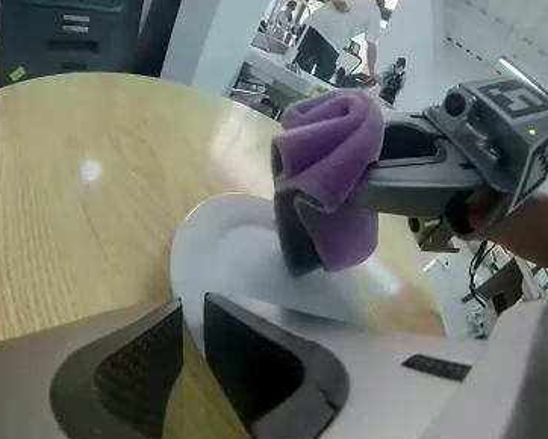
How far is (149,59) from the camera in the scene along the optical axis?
0.829 meters

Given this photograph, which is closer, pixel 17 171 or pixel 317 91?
pixel 17 171

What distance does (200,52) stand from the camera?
0.591 meters

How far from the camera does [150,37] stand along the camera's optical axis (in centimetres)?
78.6

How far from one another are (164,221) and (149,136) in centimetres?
11.2

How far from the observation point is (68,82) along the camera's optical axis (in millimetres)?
175

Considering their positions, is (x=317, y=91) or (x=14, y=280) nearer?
(x=14, y=280)

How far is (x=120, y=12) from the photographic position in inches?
19.34

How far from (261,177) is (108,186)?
164 mm

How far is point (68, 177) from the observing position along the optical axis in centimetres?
11.5

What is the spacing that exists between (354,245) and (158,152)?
0.184 metres

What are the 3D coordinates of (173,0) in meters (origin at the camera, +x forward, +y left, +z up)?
(0.671, 0.376, 0.979)

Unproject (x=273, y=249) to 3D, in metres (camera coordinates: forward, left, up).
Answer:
(0.176, 0.000, -0.022)

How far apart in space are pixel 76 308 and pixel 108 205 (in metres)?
0.072

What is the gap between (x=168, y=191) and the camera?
16.4cm

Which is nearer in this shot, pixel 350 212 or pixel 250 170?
pixel 350 212

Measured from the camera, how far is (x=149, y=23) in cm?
76.5

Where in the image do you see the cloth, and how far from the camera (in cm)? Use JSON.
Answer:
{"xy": [329, 173], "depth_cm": 11.0}
